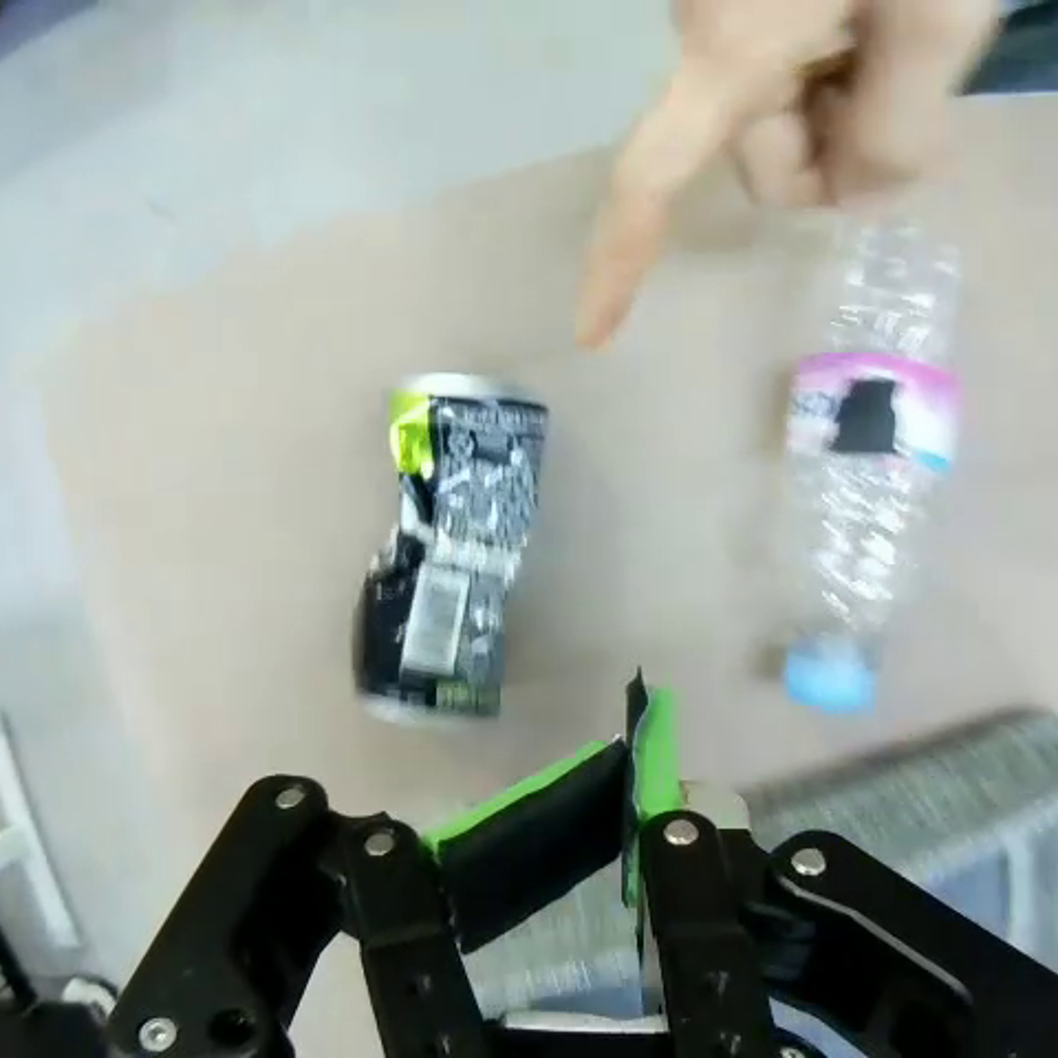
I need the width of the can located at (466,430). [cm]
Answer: 4.2 centimetres
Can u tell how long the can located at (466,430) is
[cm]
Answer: 10.7 centimetres
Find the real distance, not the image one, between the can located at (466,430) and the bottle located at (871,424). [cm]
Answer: 12.6 centimetres
